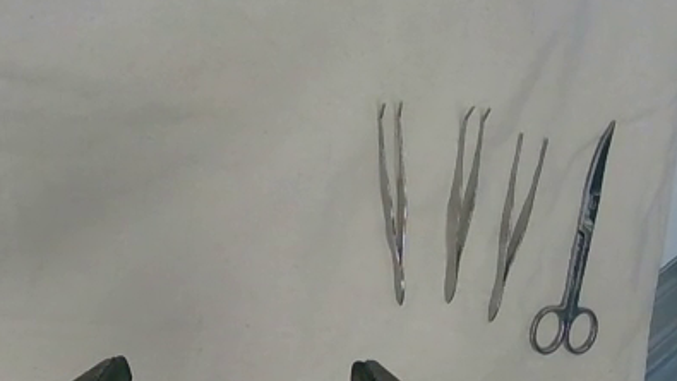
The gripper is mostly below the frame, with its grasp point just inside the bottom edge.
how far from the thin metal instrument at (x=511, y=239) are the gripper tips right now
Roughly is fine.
The thin metal instrument at (x=511, y=239) is located 26 cm from the end effector's fingertips.
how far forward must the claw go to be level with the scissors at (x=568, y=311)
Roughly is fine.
Ignoring sideways offset, the scissors at (x=568, y=311) are ahead of the fingertips along the approach axis by 16 cm.
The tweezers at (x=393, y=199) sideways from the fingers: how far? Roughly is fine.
With respect to the gripper tips, the lateral displacement of the tweezers at (x=393, y=199) is 7 cm right.
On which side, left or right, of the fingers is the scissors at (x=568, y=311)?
In the photo, the scissors at (x=568, y=311) are found to the right of the gripper.
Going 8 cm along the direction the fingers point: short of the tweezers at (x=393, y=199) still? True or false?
true
